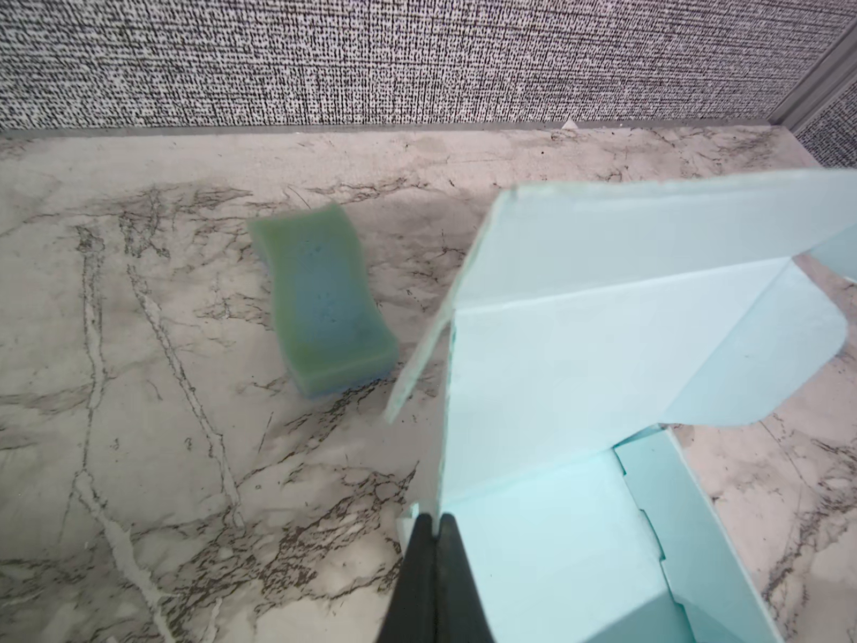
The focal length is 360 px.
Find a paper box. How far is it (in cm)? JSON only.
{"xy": [632, 306], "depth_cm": 11.6}
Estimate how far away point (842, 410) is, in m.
0.286
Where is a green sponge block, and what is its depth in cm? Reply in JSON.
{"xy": [339, 346], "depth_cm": 19.8}
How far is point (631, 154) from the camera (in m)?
0.388
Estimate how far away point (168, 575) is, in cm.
16.7
